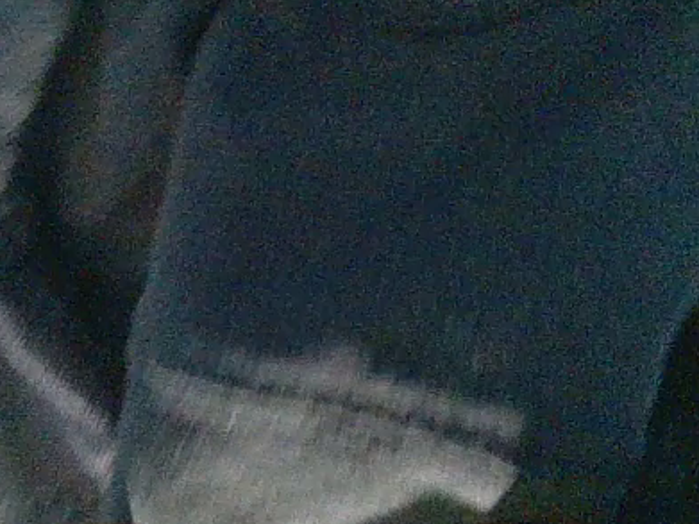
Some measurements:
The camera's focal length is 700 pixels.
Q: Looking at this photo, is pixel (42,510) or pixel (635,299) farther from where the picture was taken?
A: pixel (42,510)
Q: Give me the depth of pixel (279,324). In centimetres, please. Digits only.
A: 8.3
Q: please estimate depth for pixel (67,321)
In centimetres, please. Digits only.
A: 10.8
